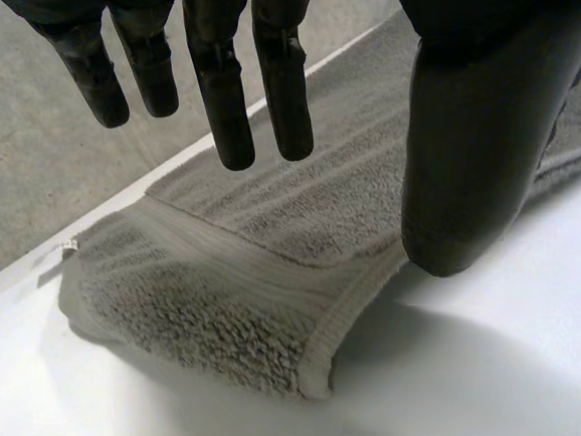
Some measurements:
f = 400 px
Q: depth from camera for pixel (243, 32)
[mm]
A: 740 mm.
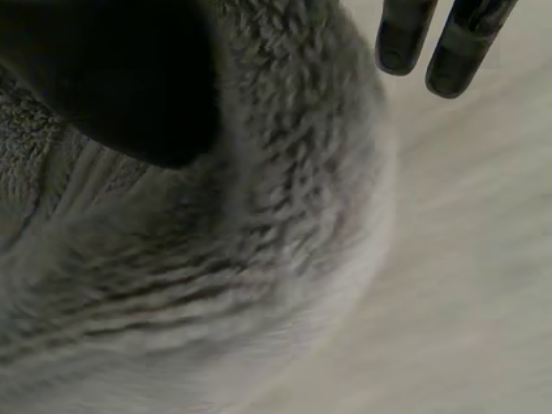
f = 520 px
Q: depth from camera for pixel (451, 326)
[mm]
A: 558 mm.
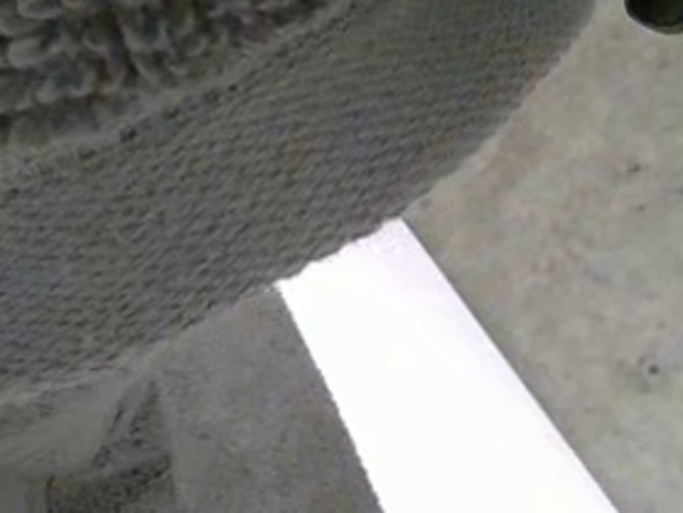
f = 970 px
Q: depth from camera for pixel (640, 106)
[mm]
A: 668 mm.
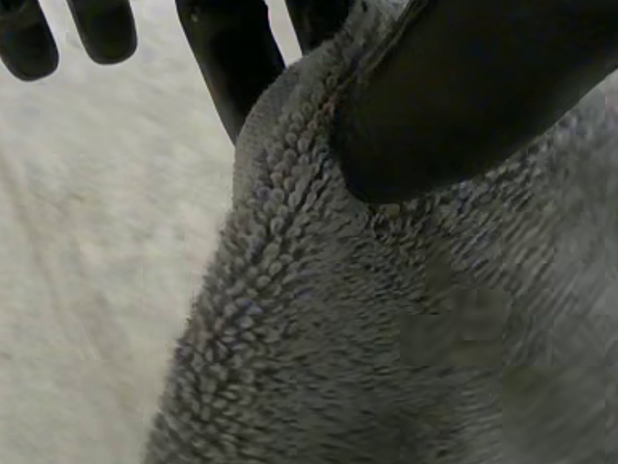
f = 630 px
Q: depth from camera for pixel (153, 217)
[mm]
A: 696 mm.
